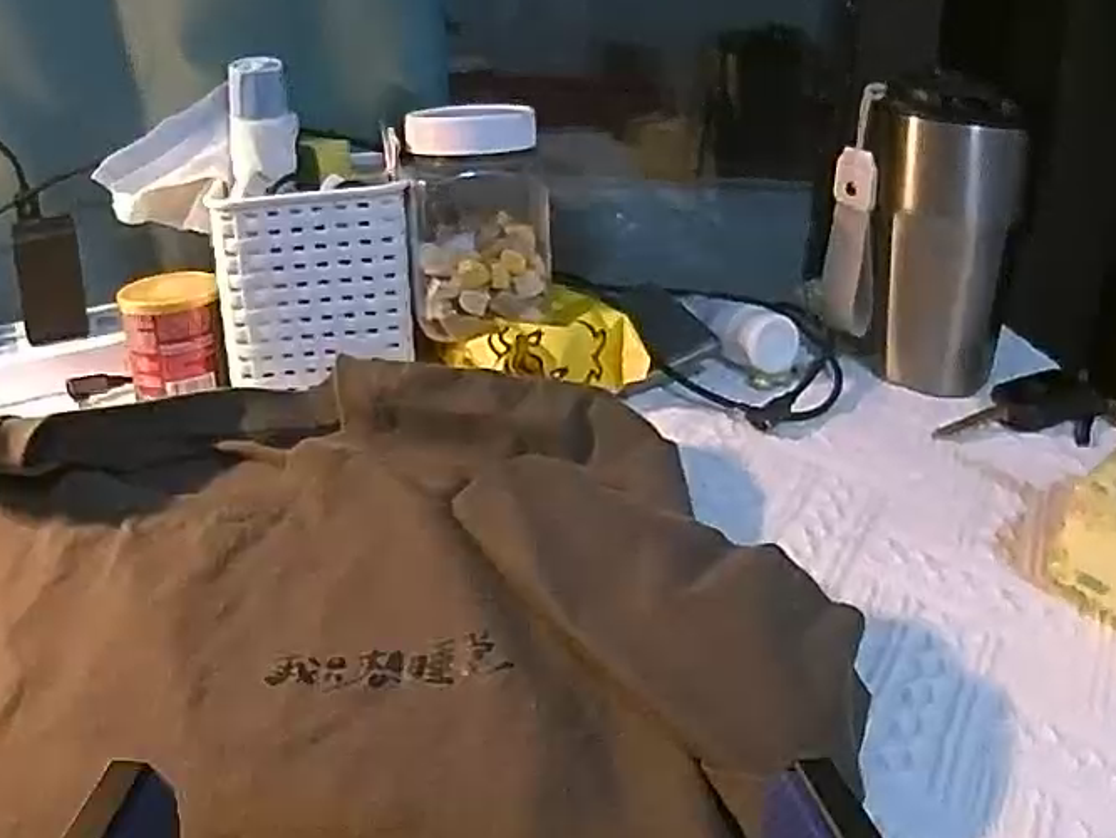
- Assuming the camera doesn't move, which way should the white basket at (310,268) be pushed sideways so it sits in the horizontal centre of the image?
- Right
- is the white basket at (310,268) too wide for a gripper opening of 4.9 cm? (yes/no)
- Yes
